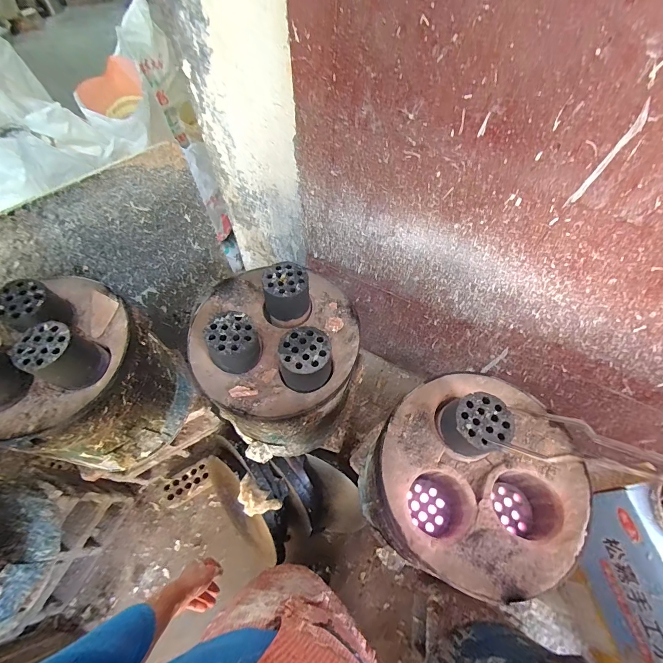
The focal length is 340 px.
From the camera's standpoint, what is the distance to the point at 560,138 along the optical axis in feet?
1.870

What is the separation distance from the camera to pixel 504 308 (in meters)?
0.948

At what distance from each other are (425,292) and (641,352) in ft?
1.799

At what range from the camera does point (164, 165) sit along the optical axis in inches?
38.11

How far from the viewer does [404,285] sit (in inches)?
42.29

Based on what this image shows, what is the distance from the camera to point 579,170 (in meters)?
0.593

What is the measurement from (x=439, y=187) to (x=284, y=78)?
40.3 centimetres

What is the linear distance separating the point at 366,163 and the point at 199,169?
36.65 inches

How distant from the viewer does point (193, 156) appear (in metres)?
1.404

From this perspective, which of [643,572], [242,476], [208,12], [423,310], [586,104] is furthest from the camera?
[423,310]

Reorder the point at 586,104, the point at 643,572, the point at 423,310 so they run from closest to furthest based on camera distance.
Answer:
1. the point at 586,104
2. the point at 643,572
3. the point at 423,310

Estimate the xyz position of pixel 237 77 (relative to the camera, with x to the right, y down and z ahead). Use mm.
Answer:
(-215, -580, 778)

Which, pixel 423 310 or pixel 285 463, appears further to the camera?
pixel 423 310

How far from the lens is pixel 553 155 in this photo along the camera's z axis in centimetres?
59.4

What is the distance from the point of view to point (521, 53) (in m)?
0.508

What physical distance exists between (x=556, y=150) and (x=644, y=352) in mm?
589

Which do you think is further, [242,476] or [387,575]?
[387,575]

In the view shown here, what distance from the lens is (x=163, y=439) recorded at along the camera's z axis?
0.944m

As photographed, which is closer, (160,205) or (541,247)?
(541,247)

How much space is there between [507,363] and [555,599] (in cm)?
84.8

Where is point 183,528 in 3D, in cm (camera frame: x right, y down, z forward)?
(-55.2, 73.2, 126.7)

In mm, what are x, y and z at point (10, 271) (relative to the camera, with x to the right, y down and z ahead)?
(-826, -154, 875)

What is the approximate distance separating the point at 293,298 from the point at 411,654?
1.233 meters
